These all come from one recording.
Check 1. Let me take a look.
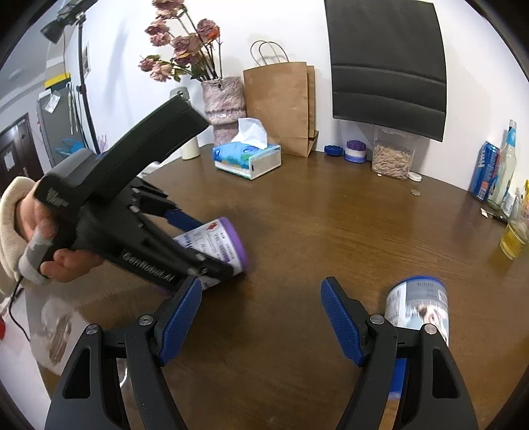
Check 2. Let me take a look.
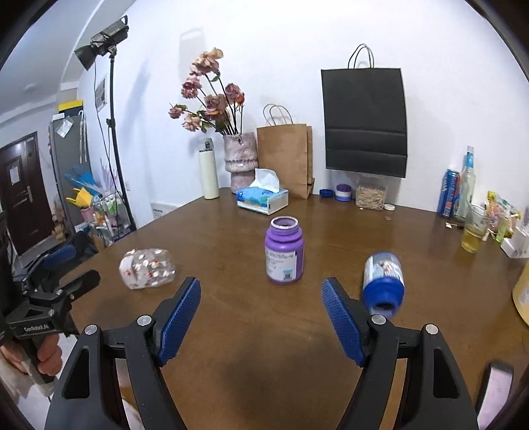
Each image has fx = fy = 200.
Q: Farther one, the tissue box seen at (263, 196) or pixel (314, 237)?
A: tissue box seen at (263, 196)
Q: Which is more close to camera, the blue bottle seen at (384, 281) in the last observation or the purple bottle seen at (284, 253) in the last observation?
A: blue bottle
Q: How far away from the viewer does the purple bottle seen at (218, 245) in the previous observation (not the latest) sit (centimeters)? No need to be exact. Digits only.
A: 19
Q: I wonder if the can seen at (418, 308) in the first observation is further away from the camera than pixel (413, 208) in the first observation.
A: No.
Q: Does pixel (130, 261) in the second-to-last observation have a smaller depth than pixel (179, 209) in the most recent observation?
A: Yes.
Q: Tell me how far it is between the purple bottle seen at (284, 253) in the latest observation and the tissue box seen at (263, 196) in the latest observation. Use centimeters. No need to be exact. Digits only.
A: 31
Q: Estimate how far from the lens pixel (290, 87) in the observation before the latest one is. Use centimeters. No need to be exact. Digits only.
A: 43
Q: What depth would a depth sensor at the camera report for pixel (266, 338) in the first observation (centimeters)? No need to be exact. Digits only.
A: 17
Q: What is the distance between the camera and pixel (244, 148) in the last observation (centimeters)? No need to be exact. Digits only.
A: 71
